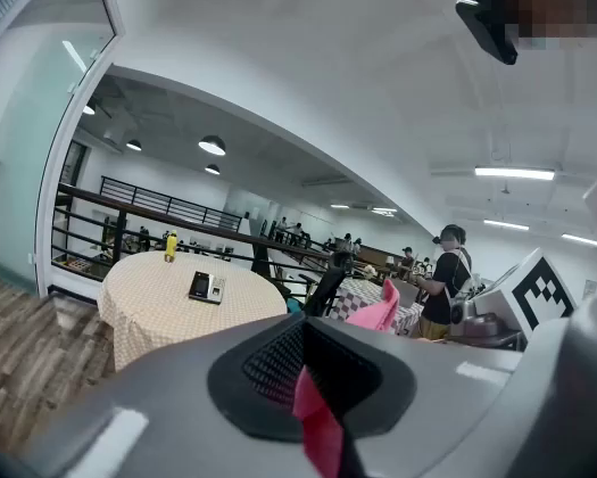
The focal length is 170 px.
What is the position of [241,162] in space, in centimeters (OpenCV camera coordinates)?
(-278.7, -371.8, 768.3)

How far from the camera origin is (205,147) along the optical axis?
336.4cm

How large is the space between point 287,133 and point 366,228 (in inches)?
295.82

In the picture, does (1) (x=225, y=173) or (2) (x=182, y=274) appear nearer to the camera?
(2) (x=182, y=274)

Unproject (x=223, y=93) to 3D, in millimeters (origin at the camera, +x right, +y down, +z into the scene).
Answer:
(-886, -1668, 1523)

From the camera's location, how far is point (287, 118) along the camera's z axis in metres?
1.960

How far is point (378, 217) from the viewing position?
8.230 m

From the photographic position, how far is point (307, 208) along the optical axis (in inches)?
404.22

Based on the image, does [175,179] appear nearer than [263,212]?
Yes

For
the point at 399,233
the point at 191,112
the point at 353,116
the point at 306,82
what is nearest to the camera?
the point at 306,82

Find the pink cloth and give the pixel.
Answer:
(320, 431)

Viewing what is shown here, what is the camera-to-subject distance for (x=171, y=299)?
0.796m

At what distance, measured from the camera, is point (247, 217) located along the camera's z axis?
9.347 meters

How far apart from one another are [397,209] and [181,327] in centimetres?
450.3

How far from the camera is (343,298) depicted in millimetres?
2136

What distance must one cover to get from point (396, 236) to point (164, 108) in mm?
10781

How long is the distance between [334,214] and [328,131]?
7855 mm

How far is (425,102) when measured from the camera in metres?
2.248
